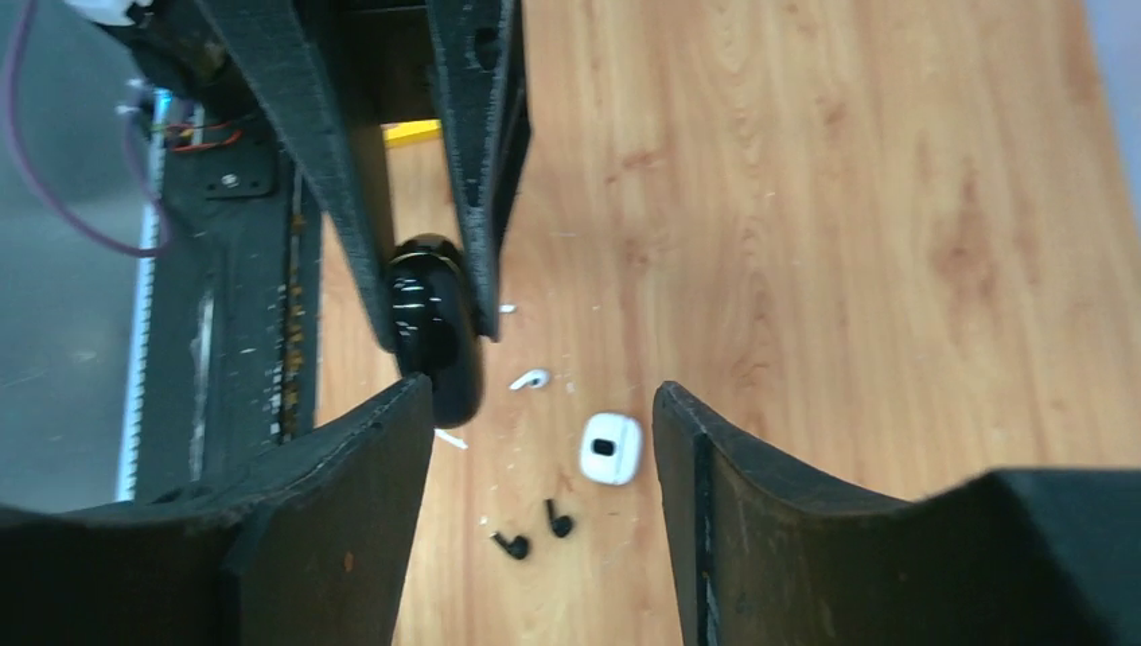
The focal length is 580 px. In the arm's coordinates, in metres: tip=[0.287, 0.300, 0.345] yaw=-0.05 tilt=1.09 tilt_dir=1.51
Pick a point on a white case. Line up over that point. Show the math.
White case: pixel (610, 447)
Where the gripper would land: (552, 426)
Offset right in the image ≈ 0.045 m
Offset up in the image ≈ -0.017 m
Image right, in the arm's axes = (cos(yaw), sin(yaw)) = (cos(-0.05), sin(-0.05)) = (0.999, -0.050)
Image up, in the arm's axes = (-sin(yaw), cos(yaw)) = (0.050, 0.999)
Move = offset right × image right + offset up × image up = 0.045 × (0.999, -0.050) + (-0.017) × (0.050, 0.999) = (0.044, -0.019) m
New position = tip + move = (0.287, 0.300) + (0.044, -0.019) = (0.331, 0.281) m
Distance to move = √(0.044² + (-0.019)²) = 0.048 m
Lined up before the move (within 0.02 m)? 0.048 ≥ 0.02, so no
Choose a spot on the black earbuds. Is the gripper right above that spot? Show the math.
Black earbuds: pixel (511, 547)
Where the gripper would land: (552, 426)
Offset right in the image ≈ -0.031 m
Offset up in the image ≈ -0.094 m
Image right, in the arm's axes = (cos(yaw), sin(yaw)) = (cos(-0.05), sin(-0.05)) = (0.999, -0.050)
Image up, in the arm's axes = (-sin(yaw), cos(yaw)) = (0.050, 0.999)
Move = offset right × image right + offset up × image up = -0.031 × (0.999, -0.050) + (-0.094) × (0.050, 0.999) = (-0.036, -0.092) m
New position = tip + move = (0.287, 0.300) + (-0.036, -0.092) = (0.251, 0.208) m
Distance to move = √((-0.036)² + (-0.092)²) = 0.099 m
Lined up (within 0.02 m)? 0.099 ≥ 0.02, so no
